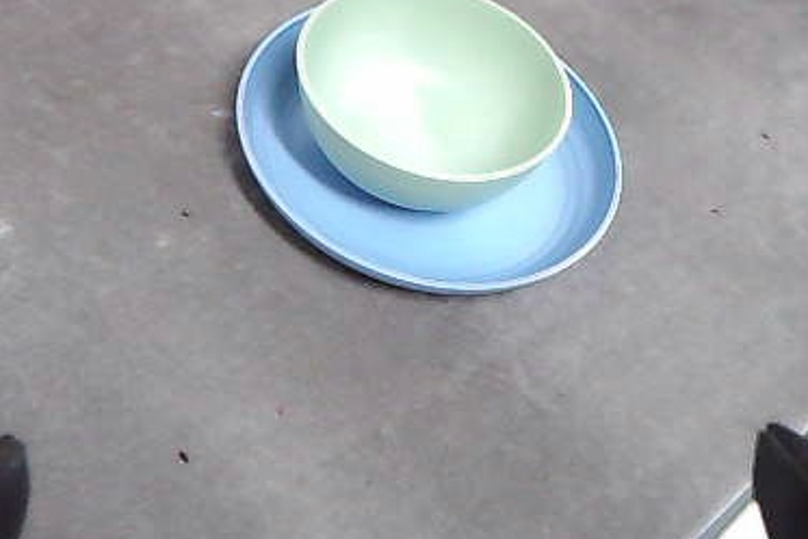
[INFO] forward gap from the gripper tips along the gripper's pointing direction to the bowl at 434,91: 416 millimetres.
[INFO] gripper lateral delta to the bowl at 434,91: 20 millimetres to the right.
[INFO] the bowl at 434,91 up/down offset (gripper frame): 49 millimetres down.
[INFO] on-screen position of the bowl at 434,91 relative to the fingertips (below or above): Above.
